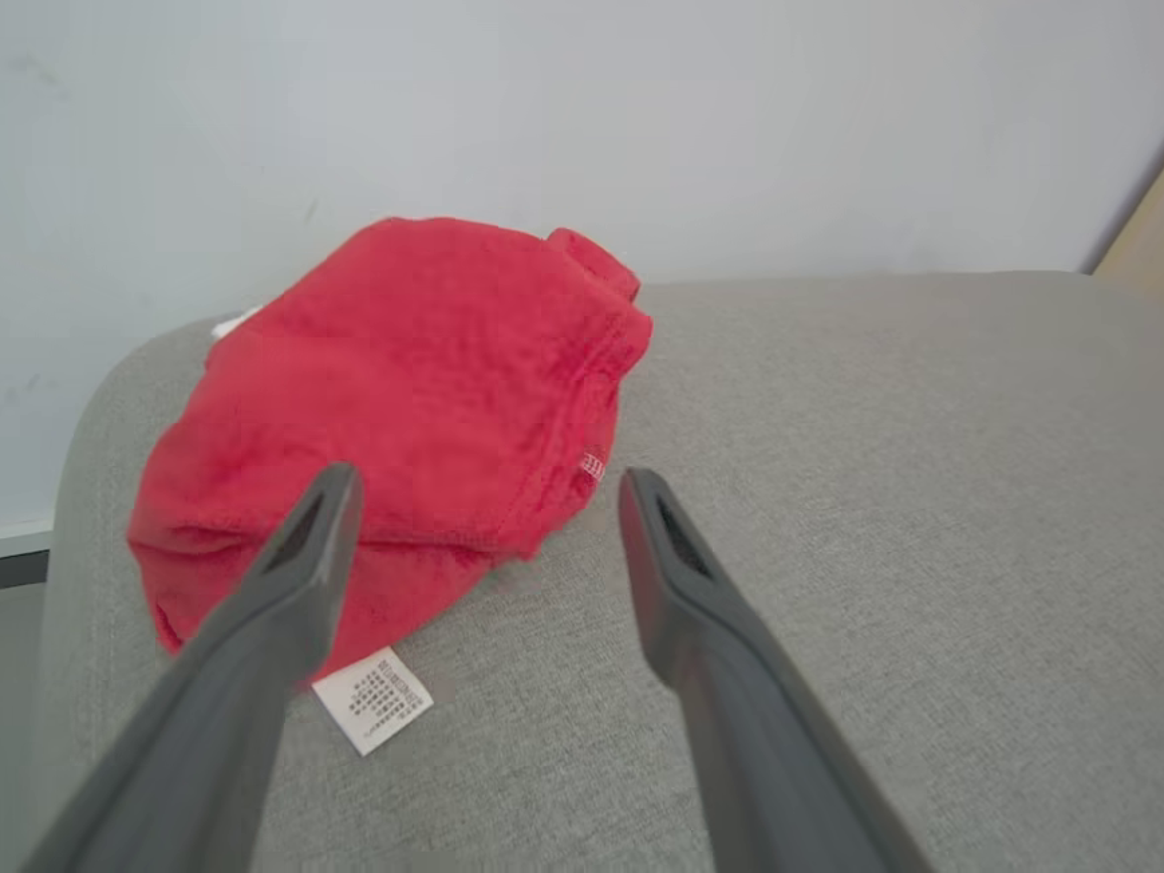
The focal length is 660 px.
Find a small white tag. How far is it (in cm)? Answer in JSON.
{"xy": [370, 694], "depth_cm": 19.6}
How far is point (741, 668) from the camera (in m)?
0.07
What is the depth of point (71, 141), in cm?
40.4
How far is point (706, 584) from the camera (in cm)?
8.2
